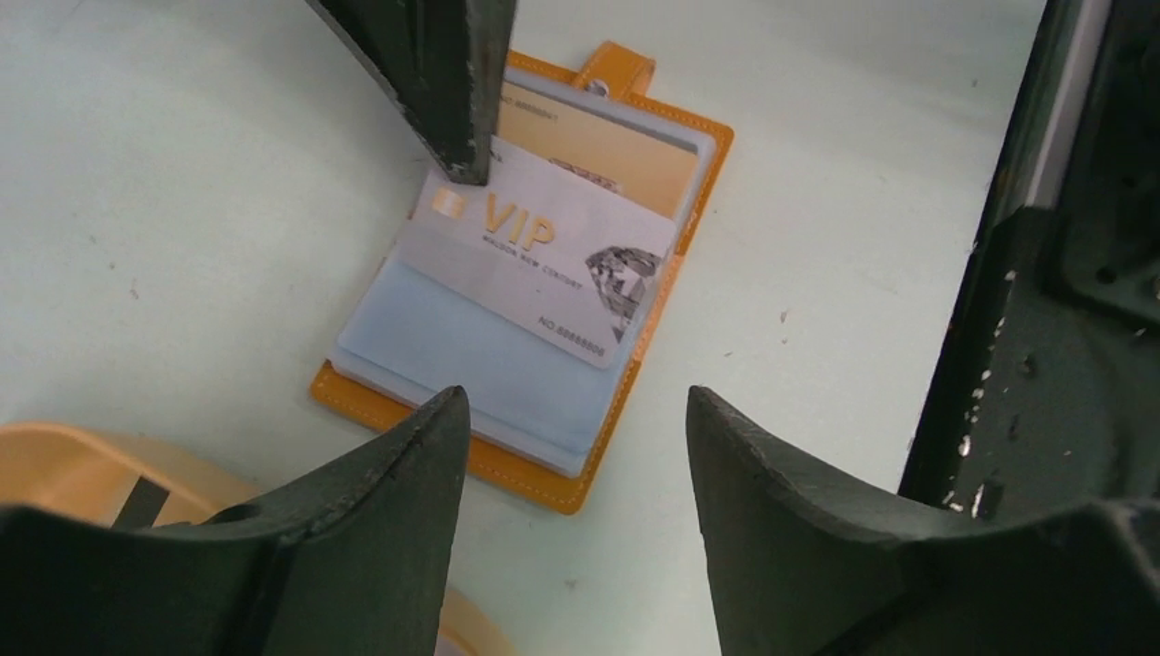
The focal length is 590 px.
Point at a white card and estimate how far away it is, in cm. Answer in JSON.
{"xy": [545, 246], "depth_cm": 19.5}
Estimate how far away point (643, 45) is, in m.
0.248
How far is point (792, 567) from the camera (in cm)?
7.3
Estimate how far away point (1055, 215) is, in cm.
21.8
